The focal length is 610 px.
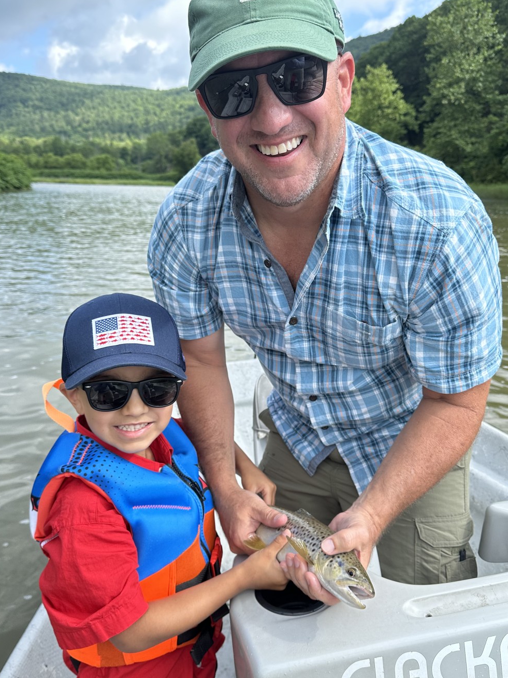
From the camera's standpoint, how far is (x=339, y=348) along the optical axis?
2198 millimetres

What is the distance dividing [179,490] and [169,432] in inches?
15.9

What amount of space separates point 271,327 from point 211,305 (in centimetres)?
29

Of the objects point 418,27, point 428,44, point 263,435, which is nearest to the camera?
point 263,435

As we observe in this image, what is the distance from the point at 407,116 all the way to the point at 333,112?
188ft

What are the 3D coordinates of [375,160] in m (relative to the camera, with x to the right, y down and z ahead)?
(0.41, -0.60, 2.08)

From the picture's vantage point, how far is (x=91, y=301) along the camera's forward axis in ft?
6.26

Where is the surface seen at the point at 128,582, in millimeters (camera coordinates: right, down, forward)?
(-317, 616, 1537)

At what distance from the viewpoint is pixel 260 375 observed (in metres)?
4.16

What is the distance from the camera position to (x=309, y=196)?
205 centimetres

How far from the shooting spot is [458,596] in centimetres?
159

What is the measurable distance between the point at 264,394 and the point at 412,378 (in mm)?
1356

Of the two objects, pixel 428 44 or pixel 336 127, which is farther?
pixel 428 44

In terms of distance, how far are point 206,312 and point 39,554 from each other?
2695 millimetres

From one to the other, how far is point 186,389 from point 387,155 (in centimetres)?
118

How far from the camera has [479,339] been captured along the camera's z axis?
1.98 meters

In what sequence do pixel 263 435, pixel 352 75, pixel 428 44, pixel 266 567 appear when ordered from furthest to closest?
pixel 428 44, pixel 263 435, pixel 352 75, pixel 266 567

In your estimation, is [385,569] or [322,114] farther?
[385,569]

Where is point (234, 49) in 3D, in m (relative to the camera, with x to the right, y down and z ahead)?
(-0.05, -0.83, 1.78)

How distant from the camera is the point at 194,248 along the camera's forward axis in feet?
7.65

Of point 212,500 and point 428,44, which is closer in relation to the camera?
point 212,500

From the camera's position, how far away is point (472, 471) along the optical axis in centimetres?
335

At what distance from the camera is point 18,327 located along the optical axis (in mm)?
9727
